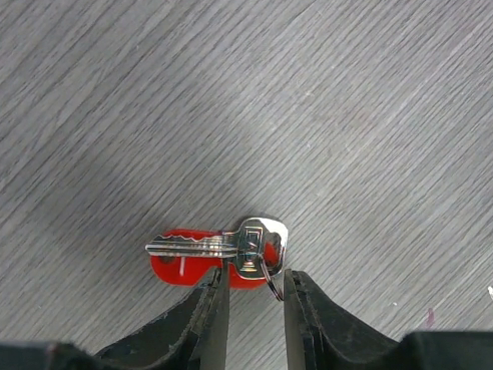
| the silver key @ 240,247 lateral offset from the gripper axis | 0.7cm left |
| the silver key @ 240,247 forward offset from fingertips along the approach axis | 0.8cm |
